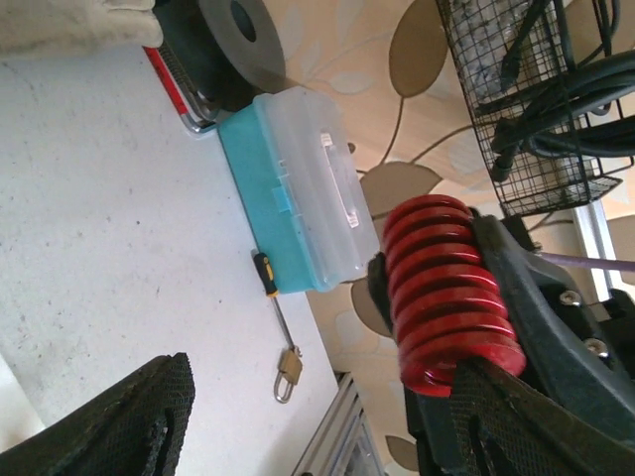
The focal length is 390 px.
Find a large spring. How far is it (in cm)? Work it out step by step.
Position in the image: (448, 311)
Edge pixels: (391, 309), (494, 278)
Apparent size = sqrt((494 - 391)**2 + (309 - 278)**2) = 108 px
Physical size ~ 2.7 cm
Distance = focal length * physical size / apparent size = 390 * 2.7 / 108 = 9.8 cm
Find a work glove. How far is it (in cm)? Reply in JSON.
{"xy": [38, 29], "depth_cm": 29.5}
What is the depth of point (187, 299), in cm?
39.8
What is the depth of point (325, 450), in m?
0.55
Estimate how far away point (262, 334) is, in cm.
49.6
